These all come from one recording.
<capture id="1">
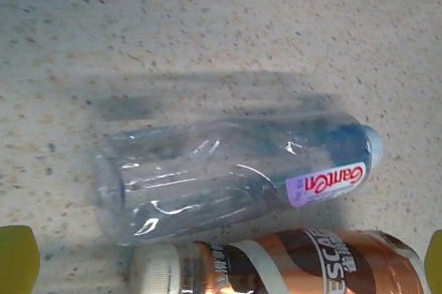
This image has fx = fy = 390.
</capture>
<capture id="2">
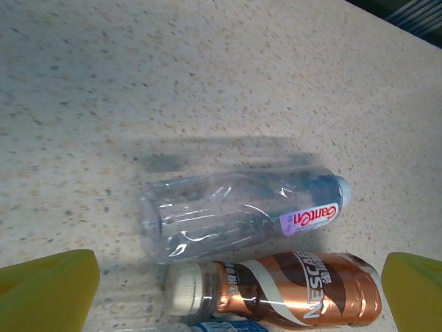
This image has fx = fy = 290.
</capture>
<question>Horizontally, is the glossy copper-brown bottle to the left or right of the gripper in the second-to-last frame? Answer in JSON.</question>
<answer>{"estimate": "right"}</answer>
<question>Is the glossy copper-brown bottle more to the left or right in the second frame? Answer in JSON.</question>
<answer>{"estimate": "right"}</answer>
